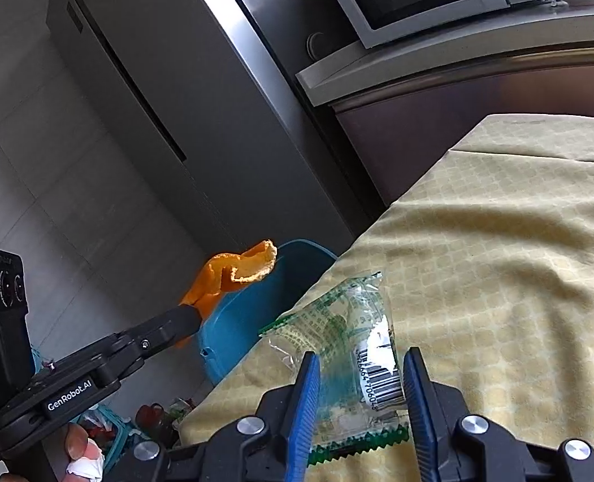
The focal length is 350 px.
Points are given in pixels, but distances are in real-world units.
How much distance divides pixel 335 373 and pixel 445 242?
0.15m

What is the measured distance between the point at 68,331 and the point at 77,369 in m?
1.38

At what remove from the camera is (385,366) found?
112 mm

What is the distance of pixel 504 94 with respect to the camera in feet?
1.46

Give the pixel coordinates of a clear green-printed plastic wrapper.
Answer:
(351, 332)

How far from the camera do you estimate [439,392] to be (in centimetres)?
8.5

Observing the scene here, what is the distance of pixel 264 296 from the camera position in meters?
0.51

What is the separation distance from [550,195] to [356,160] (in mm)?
634

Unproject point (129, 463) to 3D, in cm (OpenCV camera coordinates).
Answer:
(-4.3, 5.0, 6.3)

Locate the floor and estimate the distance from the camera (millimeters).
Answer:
[151,378], 1393 millimeters

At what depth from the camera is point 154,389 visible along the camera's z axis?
4.571ft

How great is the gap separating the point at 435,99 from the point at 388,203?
31.3 centimetres

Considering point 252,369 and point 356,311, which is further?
point 252,369

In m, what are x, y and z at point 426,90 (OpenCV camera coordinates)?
(0.214, -0.271, 0.538)

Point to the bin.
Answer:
(244,332)

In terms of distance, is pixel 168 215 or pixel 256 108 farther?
pixel 168 215

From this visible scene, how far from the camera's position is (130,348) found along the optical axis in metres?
0.17

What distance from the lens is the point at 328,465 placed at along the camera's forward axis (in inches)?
6.00

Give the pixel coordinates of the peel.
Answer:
[233,275]

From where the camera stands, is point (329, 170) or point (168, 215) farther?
point (168, 215)

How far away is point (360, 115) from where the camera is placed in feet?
2.20

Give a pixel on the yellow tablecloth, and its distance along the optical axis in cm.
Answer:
[583, 309], 12.7 cm
